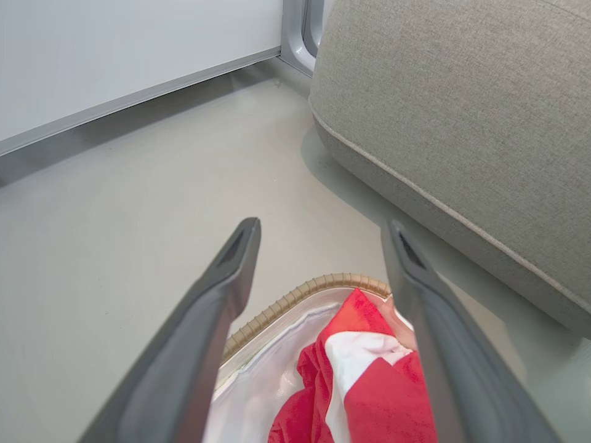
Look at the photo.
> Need the closer of the grey baseboard at 102,111 and the grey post at 299,30 to the camera. Return JSON.
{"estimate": "grey baseboard"}
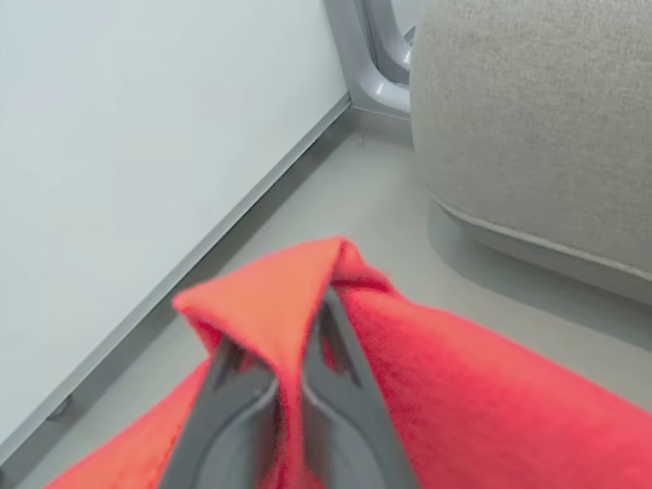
> Need the closer of the spot at pixel 30,407 and the spot at pixel 33,94 to the camera. Return JSON.
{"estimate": "spot at pixel 33,94"}
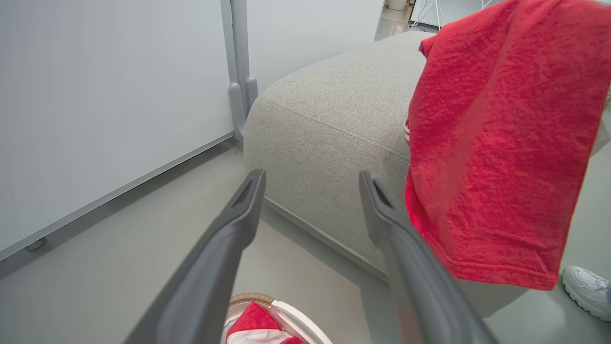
> Need the closer of the spot at pixel 467,121 and the basket at 250,298 to the camera. Return JSON.
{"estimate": "spot at pixel 467,121"}
